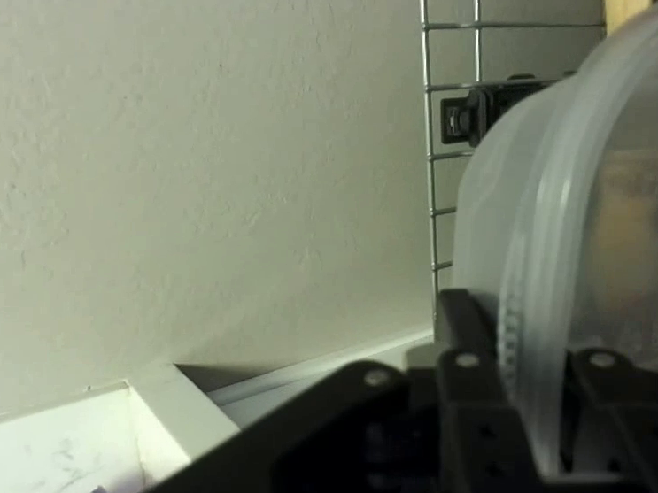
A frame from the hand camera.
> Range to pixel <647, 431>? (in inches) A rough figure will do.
4 in
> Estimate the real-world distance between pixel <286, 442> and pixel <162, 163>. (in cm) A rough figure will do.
43 cm
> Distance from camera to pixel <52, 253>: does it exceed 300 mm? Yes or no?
yes
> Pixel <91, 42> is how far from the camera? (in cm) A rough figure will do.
46 cm
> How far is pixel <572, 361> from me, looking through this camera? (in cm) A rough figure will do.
13 cm
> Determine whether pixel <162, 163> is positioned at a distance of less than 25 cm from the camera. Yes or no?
no
